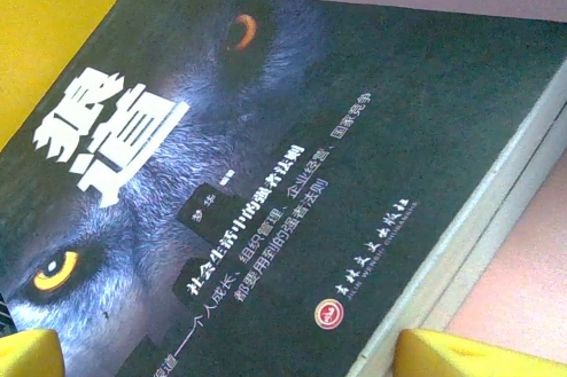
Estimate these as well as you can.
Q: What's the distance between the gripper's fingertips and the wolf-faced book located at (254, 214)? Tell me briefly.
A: It measures 35 mm.
